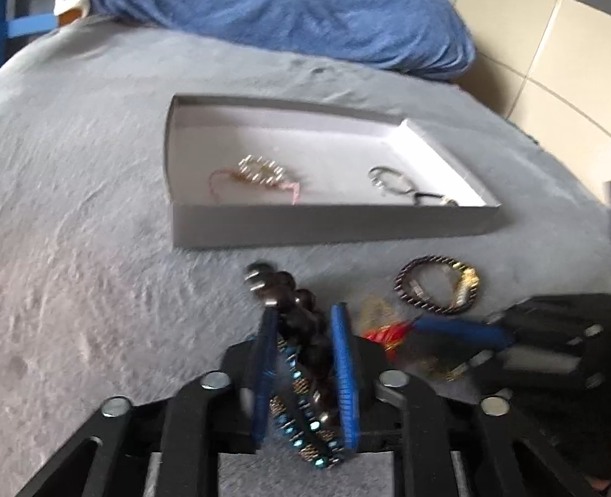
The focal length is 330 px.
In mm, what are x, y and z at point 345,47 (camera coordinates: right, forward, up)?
(121, 876, 610)

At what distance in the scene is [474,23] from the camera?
4.737 ft

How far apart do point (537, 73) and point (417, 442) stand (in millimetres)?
1764

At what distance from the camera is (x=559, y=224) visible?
39.8cm

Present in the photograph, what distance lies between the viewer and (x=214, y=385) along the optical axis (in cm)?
7.6

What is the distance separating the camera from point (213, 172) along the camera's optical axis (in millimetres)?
266

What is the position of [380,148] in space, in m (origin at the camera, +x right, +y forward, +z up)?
(0.091, 0.383, 0.121)

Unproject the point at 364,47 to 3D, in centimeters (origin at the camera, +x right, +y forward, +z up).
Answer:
(18.3, 88.3, 61.9)

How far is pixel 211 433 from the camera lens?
2.52 inches

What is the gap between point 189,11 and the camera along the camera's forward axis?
0.731 m

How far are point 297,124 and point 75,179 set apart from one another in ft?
0.796

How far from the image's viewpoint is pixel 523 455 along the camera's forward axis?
0.165 ft

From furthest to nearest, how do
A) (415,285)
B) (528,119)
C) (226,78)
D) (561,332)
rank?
(528,119)
(226,78)
(415,285)
(561,332)

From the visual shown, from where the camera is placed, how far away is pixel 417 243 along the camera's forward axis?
0.265m

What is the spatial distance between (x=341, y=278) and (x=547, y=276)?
0.791 feet

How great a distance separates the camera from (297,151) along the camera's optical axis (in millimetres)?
329

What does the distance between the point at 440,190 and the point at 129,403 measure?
1.169ft

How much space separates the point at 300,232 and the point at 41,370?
17.7cm

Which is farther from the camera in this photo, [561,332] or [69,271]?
[69,271]

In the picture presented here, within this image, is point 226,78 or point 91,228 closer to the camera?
point 91,228

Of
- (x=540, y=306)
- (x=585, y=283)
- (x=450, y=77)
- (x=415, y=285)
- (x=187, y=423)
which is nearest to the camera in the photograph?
(x=187, y=423)

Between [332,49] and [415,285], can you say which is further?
[332,49]

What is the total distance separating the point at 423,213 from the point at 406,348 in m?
0.112
